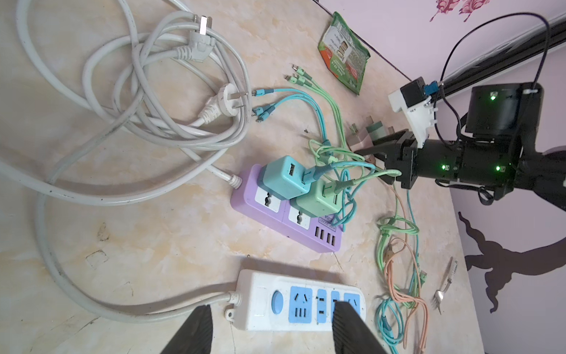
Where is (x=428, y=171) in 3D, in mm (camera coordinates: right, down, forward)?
(219, -7, 380)

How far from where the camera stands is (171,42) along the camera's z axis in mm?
270

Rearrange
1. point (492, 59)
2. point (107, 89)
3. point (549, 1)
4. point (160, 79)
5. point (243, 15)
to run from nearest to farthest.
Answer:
point (107, 89), point (160, 79), point (243, 15), point (549, 1), point (492, 59)

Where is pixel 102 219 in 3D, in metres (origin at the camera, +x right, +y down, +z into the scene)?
(-0.155, 0.034, 0.199)

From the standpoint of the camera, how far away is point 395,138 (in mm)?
439

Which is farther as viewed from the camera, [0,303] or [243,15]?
[243,15]

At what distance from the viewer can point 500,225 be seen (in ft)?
2.26

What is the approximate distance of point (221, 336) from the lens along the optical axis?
23.8cm

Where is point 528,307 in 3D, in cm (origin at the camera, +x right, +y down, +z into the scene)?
(60.3, 30.2, 62.5)

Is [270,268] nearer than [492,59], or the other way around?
[270,268]

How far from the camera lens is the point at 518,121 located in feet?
1.02

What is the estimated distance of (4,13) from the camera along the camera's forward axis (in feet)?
0.62

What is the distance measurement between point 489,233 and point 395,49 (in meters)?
0.55

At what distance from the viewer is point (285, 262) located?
306 mm

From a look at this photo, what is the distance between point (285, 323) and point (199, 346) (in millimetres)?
199

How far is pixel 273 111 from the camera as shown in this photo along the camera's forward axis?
0.36m

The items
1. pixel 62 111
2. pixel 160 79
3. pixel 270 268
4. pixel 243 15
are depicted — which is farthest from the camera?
pixel 243 15

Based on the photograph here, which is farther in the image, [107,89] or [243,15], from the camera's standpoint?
[243,15]

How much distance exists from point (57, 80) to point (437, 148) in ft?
1.49

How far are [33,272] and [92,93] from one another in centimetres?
13.9

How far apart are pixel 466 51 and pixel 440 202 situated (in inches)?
16.82

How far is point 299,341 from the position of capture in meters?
0.29

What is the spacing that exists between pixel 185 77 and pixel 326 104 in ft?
0.84
